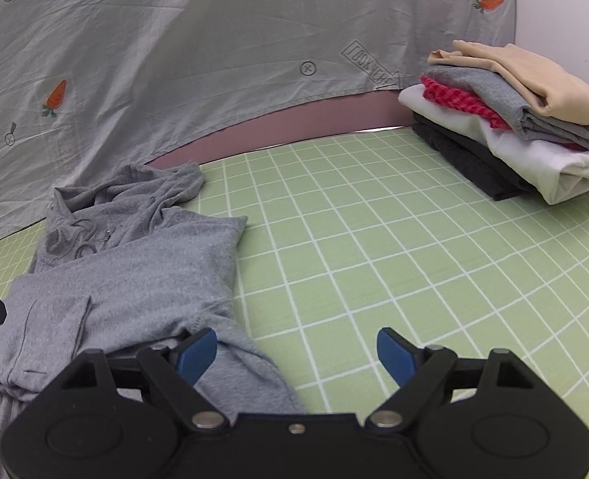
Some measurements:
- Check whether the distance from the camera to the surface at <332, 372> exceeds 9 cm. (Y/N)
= Y
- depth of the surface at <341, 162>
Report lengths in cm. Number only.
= 44
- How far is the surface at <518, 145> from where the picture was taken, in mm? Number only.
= 266
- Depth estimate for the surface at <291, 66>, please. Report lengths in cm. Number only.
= 47
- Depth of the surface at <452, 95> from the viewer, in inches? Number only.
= 13
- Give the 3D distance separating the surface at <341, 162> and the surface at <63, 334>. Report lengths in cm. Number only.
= 41
